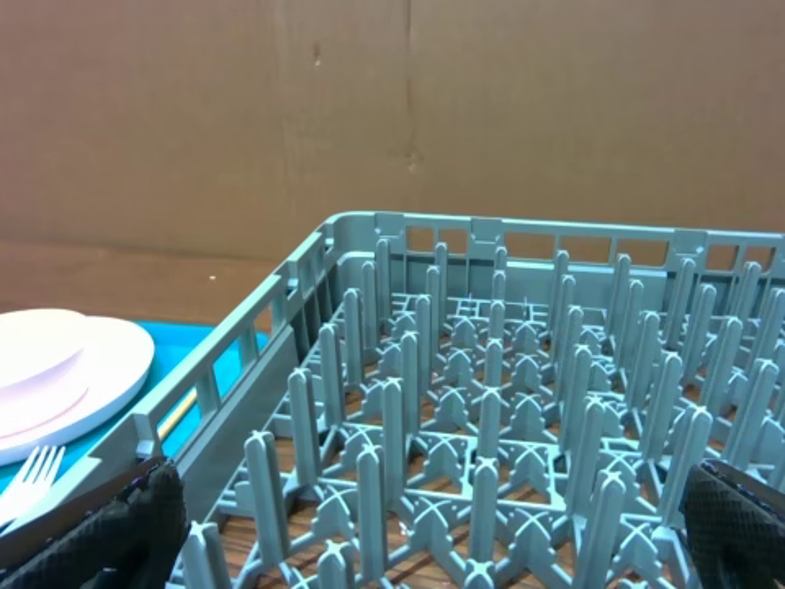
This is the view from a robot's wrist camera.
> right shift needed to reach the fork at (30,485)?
nope
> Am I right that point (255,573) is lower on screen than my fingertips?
yep
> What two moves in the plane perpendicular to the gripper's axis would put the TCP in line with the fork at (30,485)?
left 9.7 in; down 6.6 in
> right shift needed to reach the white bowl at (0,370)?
nope
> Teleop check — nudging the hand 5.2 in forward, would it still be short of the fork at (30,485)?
yep
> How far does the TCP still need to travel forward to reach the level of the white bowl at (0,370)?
~9.1 in
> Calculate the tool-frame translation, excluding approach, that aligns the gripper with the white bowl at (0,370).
left 11.7 in; down 5.0 in
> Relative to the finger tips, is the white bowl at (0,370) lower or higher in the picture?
higher
